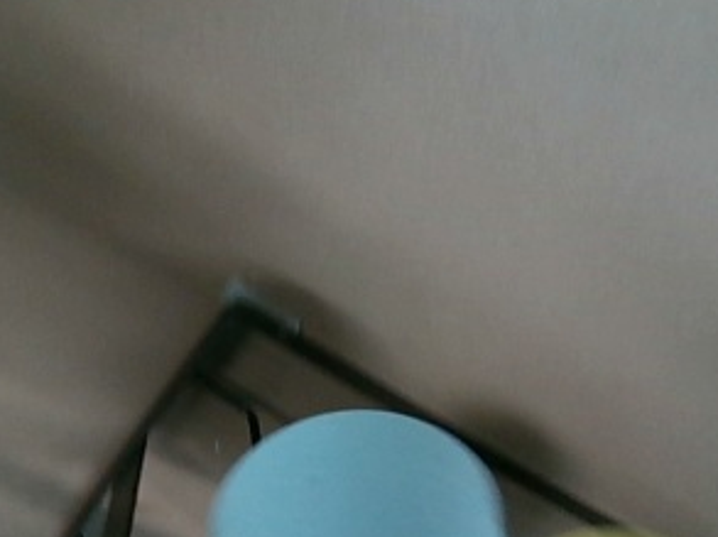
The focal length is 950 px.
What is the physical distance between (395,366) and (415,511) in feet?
0.372

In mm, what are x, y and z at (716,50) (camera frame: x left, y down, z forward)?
(-105, -63, 290)

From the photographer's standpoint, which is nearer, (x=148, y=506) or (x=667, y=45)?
(x=667, y=45)

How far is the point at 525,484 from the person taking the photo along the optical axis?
346 mm

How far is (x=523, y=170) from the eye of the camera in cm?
29.8

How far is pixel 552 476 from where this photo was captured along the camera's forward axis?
347 mm

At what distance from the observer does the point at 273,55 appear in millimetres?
275

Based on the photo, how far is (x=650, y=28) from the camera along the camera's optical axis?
11.20 inches

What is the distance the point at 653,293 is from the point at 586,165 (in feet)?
0.174

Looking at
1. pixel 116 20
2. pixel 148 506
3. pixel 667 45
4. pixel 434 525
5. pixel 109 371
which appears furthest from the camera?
pixel 148 506

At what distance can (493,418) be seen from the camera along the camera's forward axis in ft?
1.096

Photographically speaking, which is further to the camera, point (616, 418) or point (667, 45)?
point (616, 418)

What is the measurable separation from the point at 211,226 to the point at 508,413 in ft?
0.405

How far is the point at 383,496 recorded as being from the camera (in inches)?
8.29

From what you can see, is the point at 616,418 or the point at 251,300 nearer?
the point at 251,300

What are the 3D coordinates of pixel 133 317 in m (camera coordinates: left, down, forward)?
(0.072, 0.016, 0.302)

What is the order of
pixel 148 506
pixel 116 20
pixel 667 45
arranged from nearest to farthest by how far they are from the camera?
pixel 116 20 < pixel 667 45 < pixel 148 506

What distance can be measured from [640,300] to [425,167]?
8.9cm

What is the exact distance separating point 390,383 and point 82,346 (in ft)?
0.339

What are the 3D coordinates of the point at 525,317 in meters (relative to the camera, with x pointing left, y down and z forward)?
(-0.055, 0.017, 0.318)

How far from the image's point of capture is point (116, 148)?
0.921ft

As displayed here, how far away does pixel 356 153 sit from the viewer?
0.290 meters

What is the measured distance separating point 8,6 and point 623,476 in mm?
260
